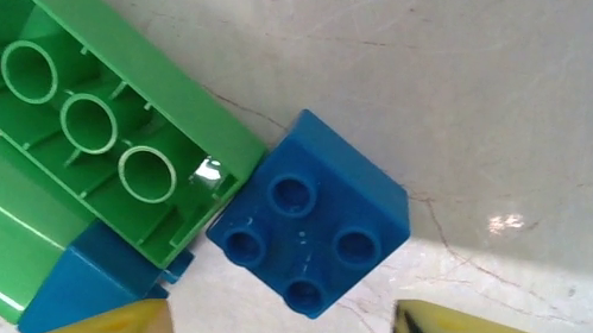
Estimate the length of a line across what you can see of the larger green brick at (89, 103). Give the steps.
Real span ≈ 3.5 cm
Edge pixels: (38, 164), (145, 40)
Span in the image = sqrt((145 - 38)^2 + (164 - 40)^2) = 164 px
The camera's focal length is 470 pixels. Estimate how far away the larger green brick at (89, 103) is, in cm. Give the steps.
Depth = focal length * real span / span in the image = 470 * 3.5 / 164 = 10.0 cm
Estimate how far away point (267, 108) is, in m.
0.109
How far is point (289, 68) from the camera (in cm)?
10.5
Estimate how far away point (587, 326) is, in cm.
11.0
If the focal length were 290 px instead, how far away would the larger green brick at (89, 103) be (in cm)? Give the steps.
Depth = focal length * real span / span in the image = 290 * 3.5 / 164 = 6.2 cm
